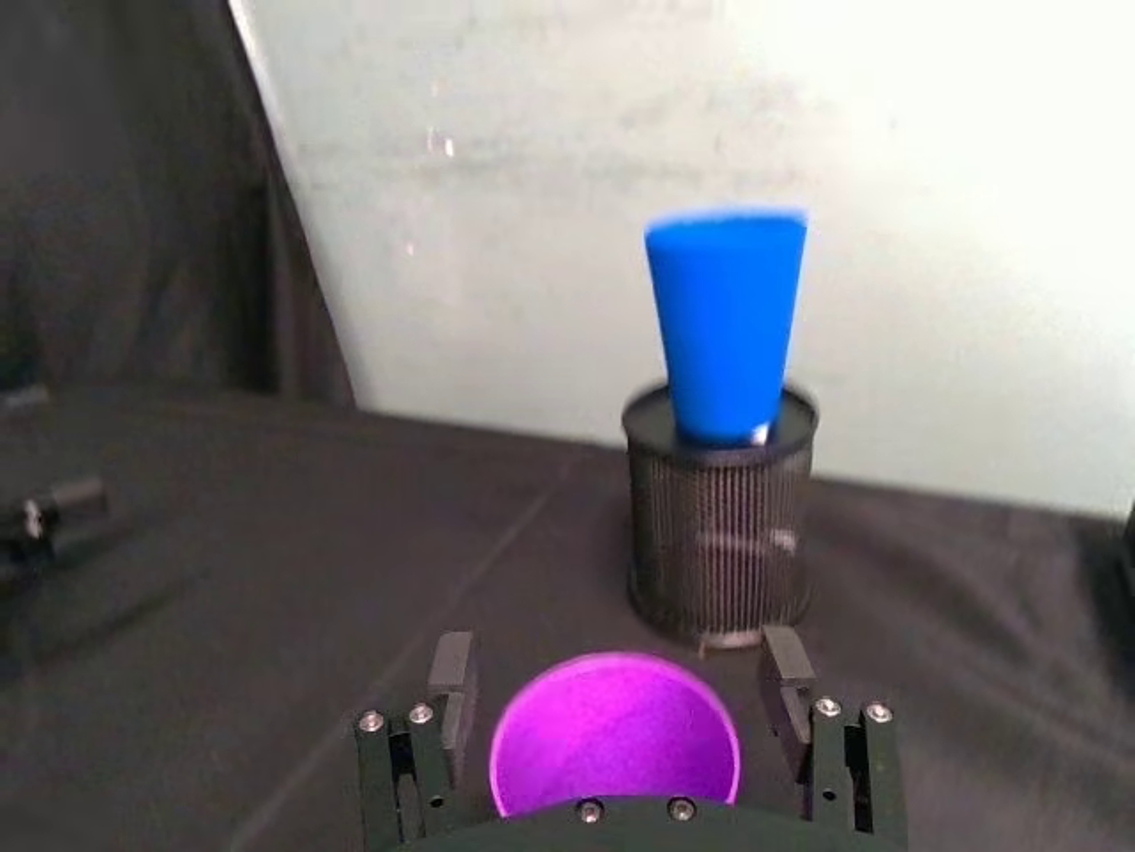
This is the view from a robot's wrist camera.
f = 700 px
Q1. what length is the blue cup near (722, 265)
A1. 101 mm

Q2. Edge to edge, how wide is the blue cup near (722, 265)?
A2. 50 mm

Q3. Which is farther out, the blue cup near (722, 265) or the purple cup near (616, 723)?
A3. the blue cup

